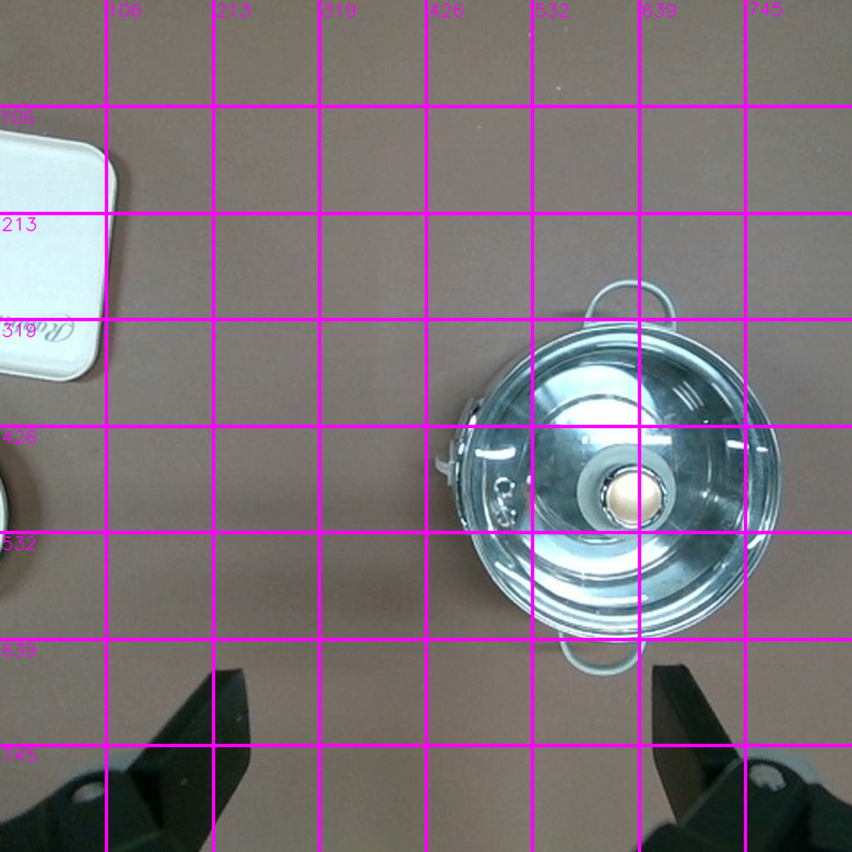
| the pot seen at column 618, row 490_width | 24.8 cm. |
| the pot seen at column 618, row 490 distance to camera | 47.2 cm. |
